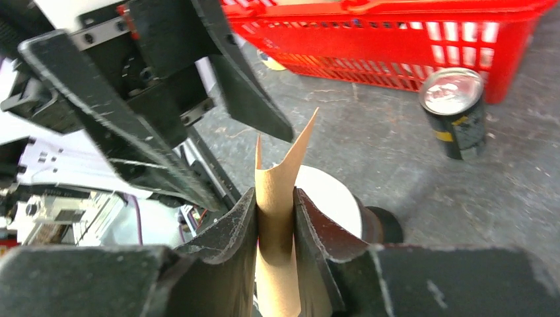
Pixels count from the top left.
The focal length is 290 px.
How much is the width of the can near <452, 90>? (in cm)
Around 5.9 centimetres, I'd say.

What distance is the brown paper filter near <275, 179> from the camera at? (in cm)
About 12.0 centimetres.

